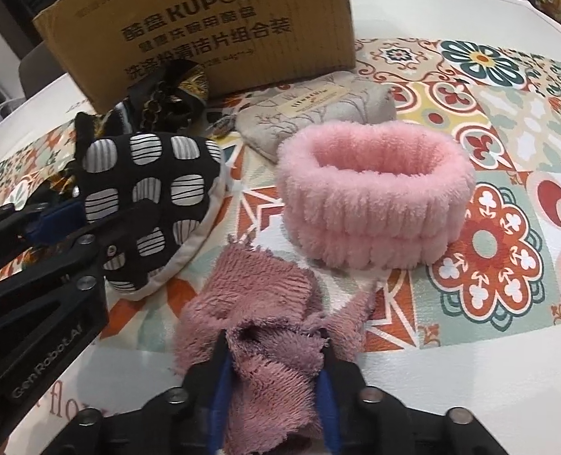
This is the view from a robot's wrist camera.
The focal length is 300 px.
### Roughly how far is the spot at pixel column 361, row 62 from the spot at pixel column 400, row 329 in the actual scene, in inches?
8.8

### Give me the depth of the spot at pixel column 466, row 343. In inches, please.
4.4

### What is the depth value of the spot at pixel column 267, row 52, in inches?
8.2

